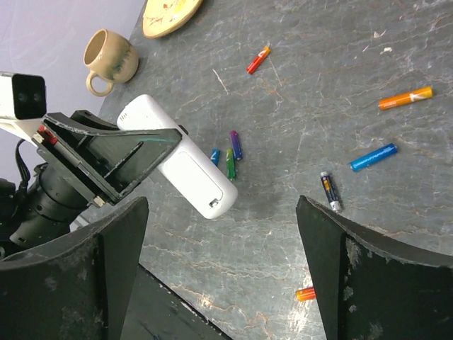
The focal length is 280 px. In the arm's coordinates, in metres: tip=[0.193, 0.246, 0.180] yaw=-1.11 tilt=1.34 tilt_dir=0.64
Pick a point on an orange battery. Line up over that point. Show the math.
Orange battery: at (422, 93)
Spot straight below the gripper: (325, 240)
Error right in the image: about 0.111 m
Error up in the image: about 0.119 m
Image right, in the arm's axes = (cos(yaw), sin(yaw)) = (cos(-1.11), sin(-1.11)) = (0.445, -0.896)
Image up, in the arm's axes = (-sin(yaw), cos(yaw)) = (0.896, 0.445)
Move = error right * image right + error up * image up = 0.111 * (0.445, -0.896) + 0.119 * (0.896, 0.445) = (0.156, -0.047) m
Target = tip + move = (0.193, 0.246) + (0.156, -0.047) = (0.349, 0.199) m
Distance to move = sqrt(0.156^2 + (-0.047)^2) = 0.163 m
Lined up before the move (within 0.02 m)? 0.163 >= 0.02, so no
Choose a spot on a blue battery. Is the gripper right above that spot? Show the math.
Blue battery: at (376, 156)
Spot straight below the gripper: (325, 240)
Error right in the image: about 0.063 m
Error up in the image: about 0.070 m
Image right, in the arm's axes = (cos(yaw), sin(yaw)) = (cos(-1.11), sin(-1.11)) = (0.445, -0.896)
Image up, in the arm's axes = (-sin(yaw), cos(yaw)) = (0.896, 0.445)
Move = error right * image right + error up * image up = 0.063 * (0.445, -0.896) + 0.070 * (0.896, 0.445) = (0.091, -0.025) m
Target = tip + move = (0.193, 0.246) + (0.091, -0.025) = (0.284, 0.221) m
Distance to move = sqrt(0.091^2 + (-0.025)^2) = 0.094 m
Lined up (within 0.02 m)? 0.094 >= 0.02, so no
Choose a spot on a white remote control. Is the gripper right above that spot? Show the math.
White remote control: at (187, 168)
Spot straight below the gripper: (325, 240)
Error right in the image: about -0.088 m
Error up in the image: about 0.066 m
Image right, in the arm's axes = (cos(yaw), sin(yaw)) = (cos(-1.11), sin(-1.11)) = (0.445, -0.896)
Image up, in the arm's axes = (-sin(yaw), cos(yaw)) = (0.896, 0.445)
Move = error right * image right + error up * image up = -0.088 * (0.445, -0.896) + 0.066 * (0.896, 0.445) = (0.020, 0.108) m
Target = tip + move = (0.193, 0.246) + (0.020, 0.108) = (0.213, 0.354) m
Distance to move = sqrt(0.020^2 + 0.108^2) = 0.110 m
Lined up (within 0.02 m)? 0.110 >= 0.02, so no
